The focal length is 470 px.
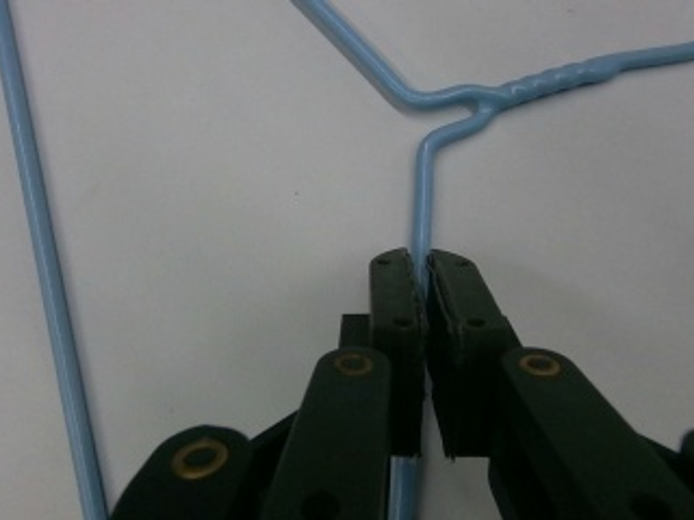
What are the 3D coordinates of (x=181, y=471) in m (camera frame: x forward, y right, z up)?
(0.053, -0.018, -0.024)

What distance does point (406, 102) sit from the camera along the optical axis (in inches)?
4.52

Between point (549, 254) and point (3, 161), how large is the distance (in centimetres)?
13.8

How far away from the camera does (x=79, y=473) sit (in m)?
0.11

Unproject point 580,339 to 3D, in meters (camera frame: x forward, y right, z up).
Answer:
(0.101, 0.052, -0.018)

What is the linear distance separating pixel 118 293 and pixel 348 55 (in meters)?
0.08

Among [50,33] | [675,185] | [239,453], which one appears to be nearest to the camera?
[239,453]

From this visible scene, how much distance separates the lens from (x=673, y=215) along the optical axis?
0.10 metres

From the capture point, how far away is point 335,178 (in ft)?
0.37

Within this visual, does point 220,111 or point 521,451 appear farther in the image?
point 220,111

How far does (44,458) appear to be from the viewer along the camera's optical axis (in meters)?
0.11

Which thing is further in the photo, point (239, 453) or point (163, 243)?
point (163, 243)

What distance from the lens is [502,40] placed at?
115 millimetres

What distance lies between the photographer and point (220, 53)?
12.4 centimetres

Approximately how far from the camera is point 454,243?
108 mm

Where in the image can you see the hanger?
(528, 83)

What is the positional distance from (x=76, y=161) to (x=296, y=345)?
0.07 metres

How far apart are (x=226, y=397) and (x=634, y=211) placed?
102 mm
